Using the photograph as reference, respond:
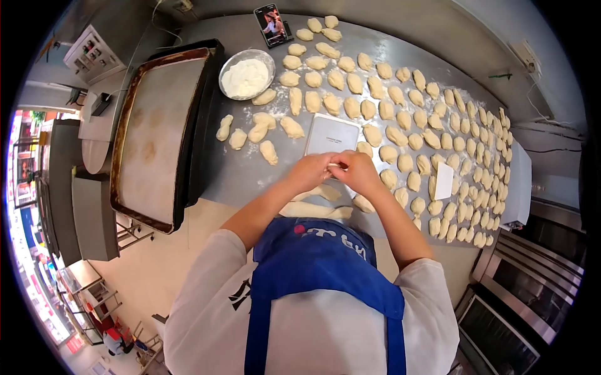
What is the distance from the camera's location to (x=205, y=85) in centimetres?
49.3

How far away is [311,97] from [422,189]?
48.8 centimetres

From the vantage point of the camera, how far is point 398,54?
513 millimetres

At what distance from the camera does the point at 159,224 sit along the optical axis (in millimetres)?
480

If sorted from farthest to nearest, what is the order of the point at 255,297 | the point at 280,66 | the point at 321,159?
the point at 280,66, the point at 321,159, the point at 255,297

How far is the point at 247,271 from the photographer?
0.940 ft

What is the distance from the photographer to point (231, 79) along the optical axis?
0.533m

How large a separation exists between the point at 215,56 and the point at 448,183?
915 millimetres

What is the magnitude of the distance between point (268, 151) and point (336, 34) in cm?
47.9

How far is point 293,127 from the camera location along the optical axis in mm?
562

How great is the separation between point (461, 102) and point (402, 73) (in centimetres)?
28.6

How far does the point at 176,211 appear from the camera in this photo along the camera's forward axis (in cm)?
46.8

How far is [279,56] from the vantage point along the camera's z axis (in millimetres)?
566

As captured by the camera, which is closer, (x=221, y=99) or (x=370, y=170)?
(x=370, y=170)

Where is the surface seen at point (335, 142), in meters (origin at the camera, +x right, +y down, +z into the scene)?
(0.104, -0.125, 0.547)

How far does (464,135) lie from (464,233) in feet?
1.276

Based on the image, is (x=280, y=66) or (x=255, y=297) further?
(x=280, y=66)

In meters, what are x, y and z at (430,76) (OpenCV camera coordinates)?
(0.494, -0.414, 0.512)

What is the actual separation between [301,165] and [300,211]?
0.541ft

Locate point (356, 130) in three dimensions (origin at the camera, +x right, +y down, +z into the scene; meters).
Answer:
(0.169, -0.166, 0.544)

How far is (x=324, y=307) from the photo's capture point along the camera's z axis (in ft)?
0.635

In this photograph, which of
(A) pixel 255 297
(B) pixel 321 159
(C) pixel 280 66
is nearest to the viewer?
(A) pixel 255 297

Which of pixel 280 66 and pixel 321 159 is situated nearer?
pixel 321 159
